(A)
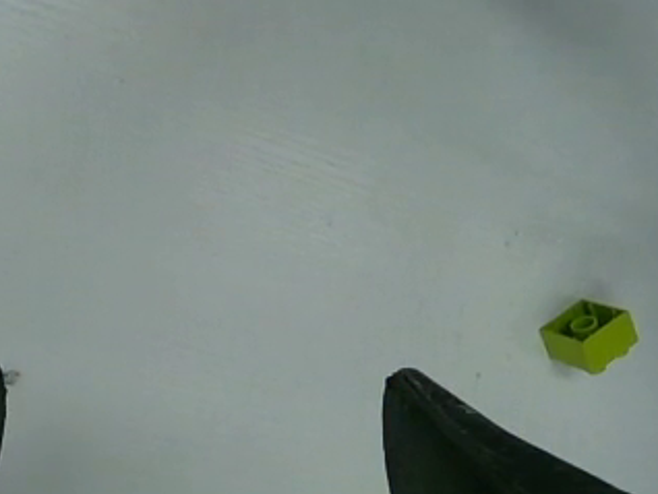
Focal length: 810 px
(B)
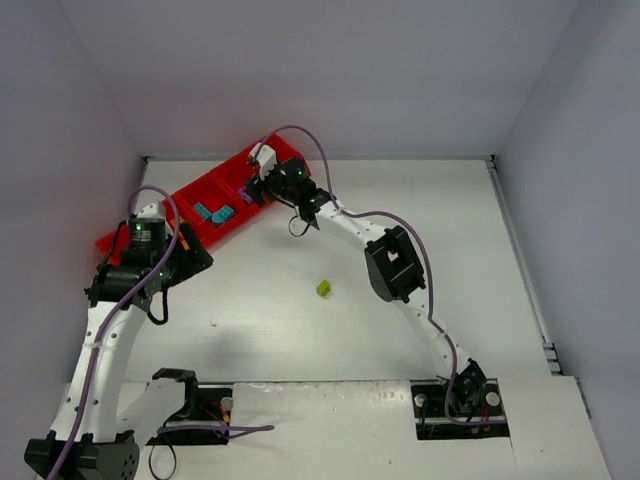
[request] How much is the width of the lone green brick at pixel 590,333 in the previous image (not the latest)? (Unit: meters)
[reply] Around 0.040 meters across.
